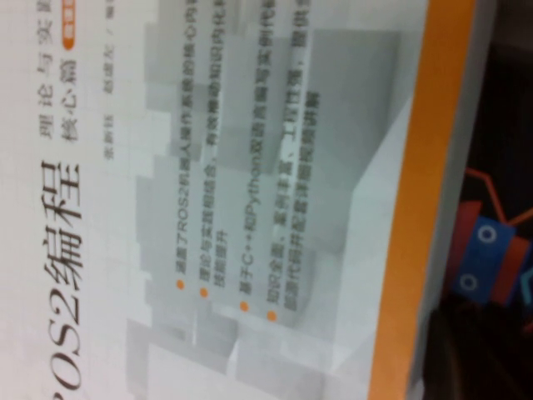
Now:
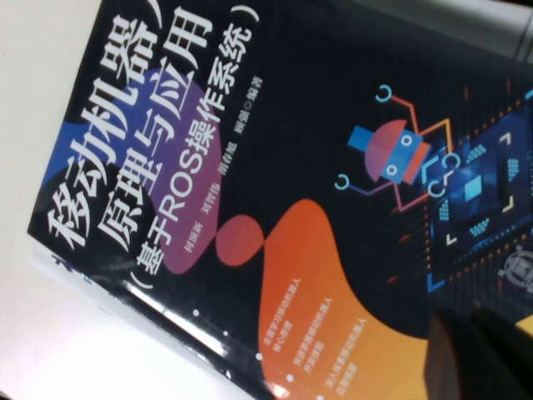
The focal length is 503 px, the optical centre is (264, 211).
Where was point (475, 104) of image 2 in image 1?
out of view
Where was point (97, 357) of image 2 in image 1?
out of view
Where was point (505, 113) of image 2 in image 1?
out of view
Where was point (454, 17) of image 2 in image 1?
out of view
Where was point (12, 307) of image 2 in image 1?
out of view
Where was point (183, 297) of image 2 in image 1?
out of view
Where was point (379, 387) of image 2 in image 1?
out of view
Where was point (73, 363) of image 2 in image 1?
out of view
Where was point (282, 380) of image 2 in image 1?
out of view
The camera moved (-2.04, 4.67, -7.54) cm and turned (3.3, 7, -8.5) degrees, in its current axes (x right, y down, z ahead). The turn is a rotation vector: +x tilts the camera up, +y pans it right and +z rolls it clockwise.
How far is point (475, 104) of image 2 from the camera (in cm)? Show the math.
Same point in image 1: out of view, so can't triangulate
Estimated depth ≈ 18.9 cm
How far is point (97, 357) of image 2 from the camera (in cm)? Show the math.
Same point in image 1: out of view, so can't triangulate
Estimated depth ≈ 29.8 cm
